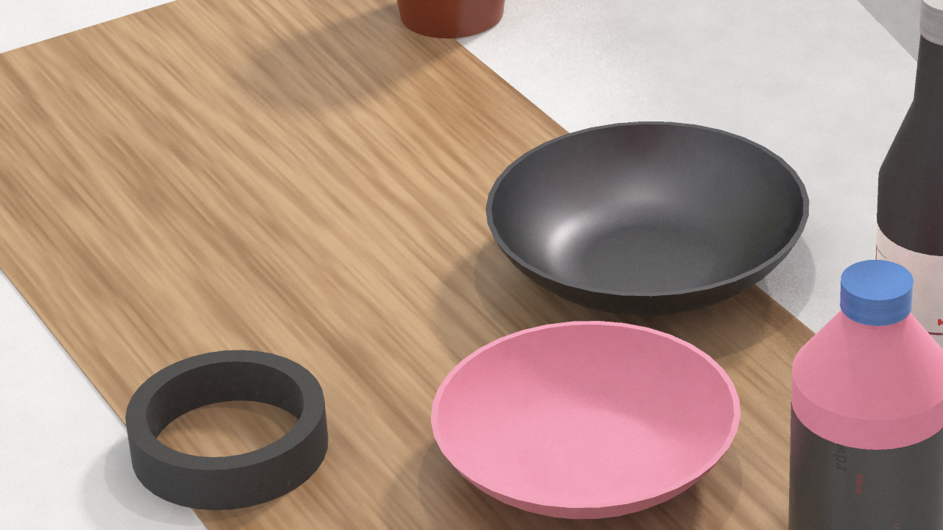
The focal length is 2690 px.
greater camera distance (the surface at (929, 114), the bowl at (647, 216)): bowl at (647, 216)
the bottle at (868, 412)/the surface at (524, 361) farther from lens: surface at (524, 361)
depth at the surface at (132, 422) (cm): 128
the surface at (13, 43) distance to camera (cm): 165
